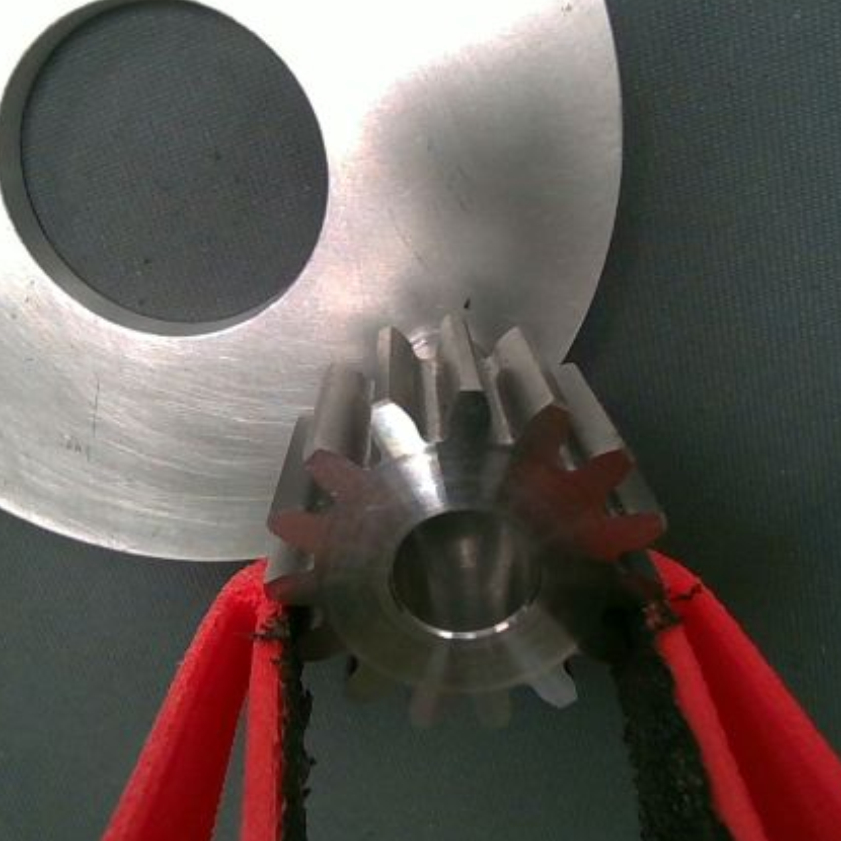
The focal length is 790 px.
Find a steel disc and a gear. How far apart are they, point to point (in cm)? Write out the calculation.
Steel disc: pixel (434, 19), depth: about 10.7 cm
Gear: pixel (467, 515), depth: about 8.0 cm
Offset across the image: about 6.4 cm
Depth offset = 10.7 - 8.0 = 2.7 cm
Total distance = sqrt(offset across the image^2 + depth offset^2) = sqrt(6.4^2 + 2.7^2) = 6.9 cm
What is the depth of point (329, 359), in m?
0.126
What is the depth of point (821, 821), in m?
0.063
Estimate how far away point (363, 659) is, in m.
0.085
